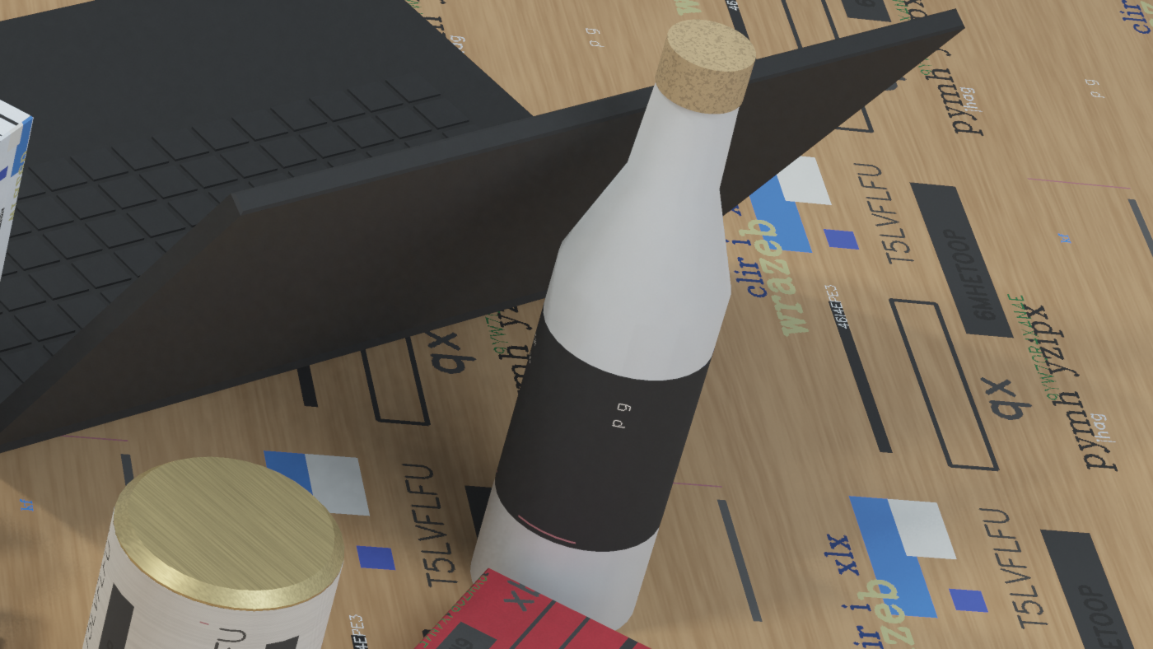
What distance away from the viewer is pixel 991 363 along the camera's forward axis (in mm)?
1953

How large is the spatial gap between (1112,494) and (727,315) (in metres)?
0.164

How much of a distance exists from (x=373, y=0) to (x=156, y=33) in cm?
10.2

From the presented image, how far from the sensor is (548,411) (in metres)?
1.708

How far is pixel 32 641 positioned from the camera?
1.688 m

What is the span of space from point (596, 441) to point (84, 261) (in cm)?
24.3

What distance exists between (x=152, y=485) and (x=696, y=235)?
20.8 cm

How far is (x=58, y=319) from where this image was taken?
1.814m

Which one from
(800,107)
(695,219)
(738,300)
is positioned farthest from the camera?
(738,300)

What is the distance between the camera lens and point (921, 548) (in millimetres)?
1845

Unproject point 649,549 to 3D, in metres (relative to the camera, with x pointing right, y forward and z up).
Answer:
(0.025, 1.752, -0.078)

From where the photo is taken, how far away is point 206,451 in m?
1.793

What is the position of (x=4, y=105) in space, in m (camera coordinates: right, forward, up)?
(-0.185, 1.632, 0.071)

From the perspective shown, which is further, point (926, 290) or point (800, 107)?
point (926, 290)

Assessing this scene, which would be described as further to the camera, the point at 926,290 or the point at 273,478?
the point at 926,290

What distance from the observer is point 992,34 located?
7.072ft

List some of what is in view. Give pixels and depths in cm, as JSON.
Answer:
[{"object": "bottle", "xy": [623, 347], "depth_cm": 168.2}]

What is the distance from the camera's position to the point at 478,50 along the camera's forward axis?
205.0cm
